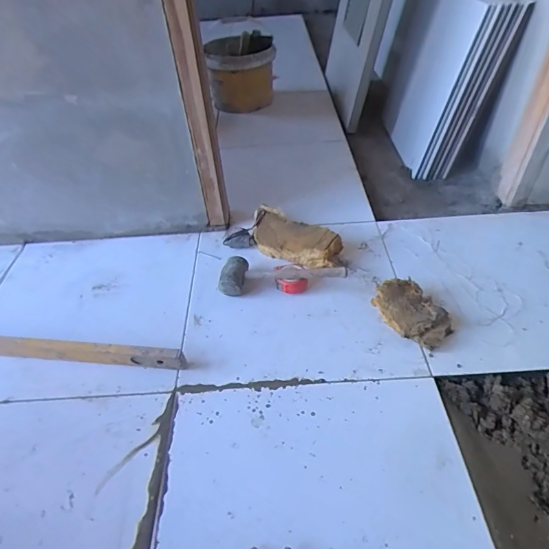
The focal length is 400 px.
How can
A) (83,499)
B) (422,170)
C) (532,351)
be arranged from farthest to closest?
(422,170) → (532,351) → (83,499)

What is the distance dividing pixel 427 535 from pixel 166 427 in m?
0.46

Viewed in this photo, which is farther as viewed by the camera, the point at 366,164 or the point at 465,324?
the point at 366,164

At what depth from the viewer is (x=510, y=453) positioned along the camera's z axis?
67.4cm

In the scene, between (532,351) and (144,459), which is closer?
(144,459)

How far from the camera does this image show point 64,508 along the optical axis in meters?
0.65

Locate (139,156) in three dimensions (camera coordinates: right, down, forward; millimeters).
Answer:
(-339, -296, 1007)

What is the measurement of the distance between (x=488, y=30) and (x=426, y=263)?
0.66 m

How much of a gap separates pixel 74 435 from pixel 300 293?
54.1 cm

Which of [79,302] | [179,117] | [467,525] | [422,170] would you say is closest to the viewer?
[467,525]

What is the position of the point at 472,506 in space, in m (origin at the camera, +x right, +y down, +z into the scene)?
(0.302, 0.355, 0.613)

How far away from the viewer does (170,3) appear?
30.10 inches

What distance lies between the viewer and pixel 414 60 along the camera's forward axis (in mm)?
1463

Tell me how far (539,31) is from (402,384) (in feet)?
3.17

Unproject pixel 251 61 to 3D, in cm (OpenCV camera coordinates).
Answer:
(-9.4, -87.1, 164.0)

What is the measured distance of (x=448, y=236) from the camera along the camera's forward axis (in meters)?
1.08

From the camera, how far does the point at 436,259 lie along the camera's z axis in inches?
39.92

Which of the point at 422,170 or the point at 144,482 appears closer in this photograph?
the point at 144,482

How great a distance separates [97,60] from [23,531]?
0.90 m

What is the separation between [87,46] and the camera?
2.805 feet

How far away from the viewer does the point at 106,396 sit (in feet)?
2.64

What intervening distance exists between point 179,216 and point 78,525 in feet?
2.49

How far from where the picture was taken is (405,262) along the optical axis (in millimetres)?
1011
